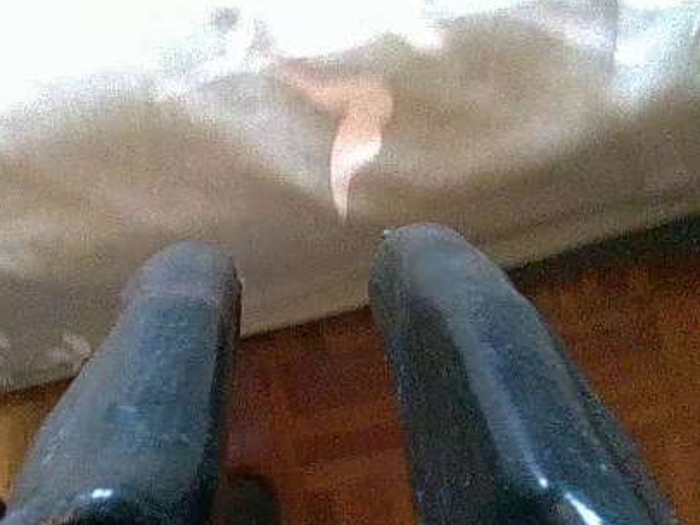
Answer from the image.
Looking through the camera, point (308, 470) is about 66 cm away.
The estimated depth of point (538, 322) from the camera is 7 cm.
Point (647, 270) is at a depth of 73 cm.
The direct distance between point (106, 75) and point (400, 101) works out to 11 cm.
